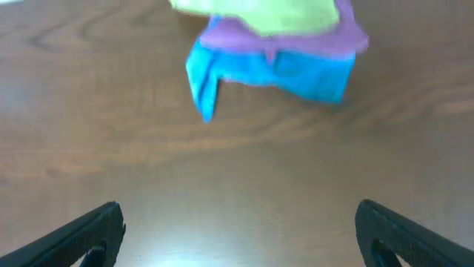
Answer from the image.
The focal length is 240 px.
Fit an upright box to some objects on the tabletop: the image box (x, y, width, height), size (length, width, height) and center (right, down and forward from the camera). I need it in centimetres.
blue cloth: [186, 40, 170, 82]; [23.4, 10.3, 4.2]; [4.4, -6.9, 33.9] cm

